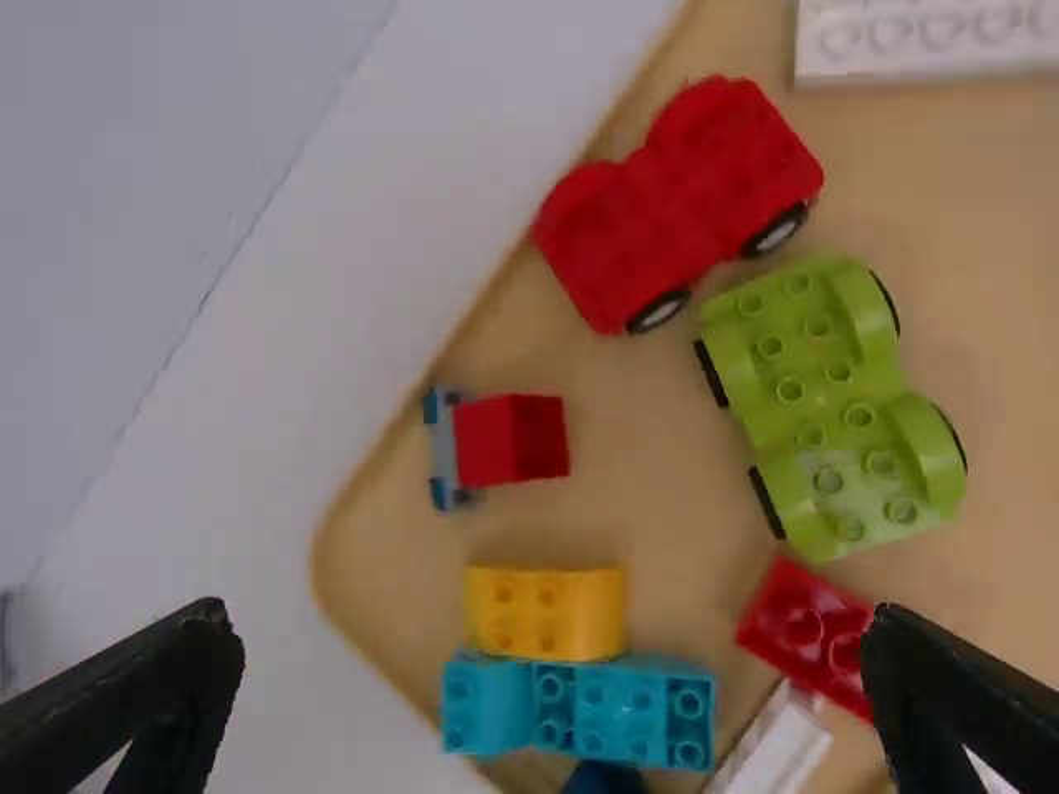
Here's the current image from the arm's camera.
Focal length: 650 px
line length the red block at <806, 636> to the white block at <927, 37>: 207 mm
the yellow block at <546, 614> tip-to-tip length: 63 mm
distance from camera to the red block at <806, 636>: 209 mm
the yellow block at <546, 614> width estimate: 33 mm
